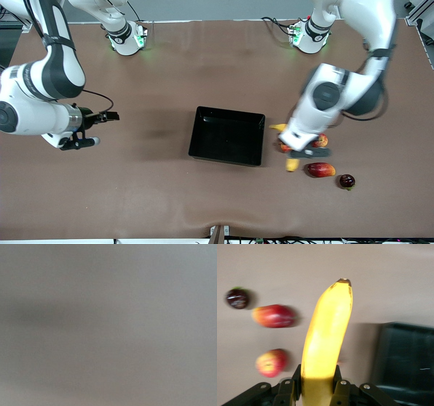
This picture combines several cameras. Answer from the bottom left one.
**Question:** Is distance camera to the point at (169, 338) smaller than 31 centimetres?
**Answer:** nope

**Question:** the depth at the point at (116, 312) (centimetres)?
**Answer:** 40.3 centimetres

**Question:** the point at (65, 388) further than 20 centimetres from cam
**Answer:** yep

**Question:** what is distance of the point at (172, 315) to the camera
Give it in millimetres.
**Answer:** 397 millimetres

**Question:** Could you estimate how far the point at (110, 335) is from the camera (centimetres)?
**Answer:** 41.6 centimetres

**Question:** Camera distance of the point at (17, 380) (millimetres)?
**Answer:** 463 millimetres

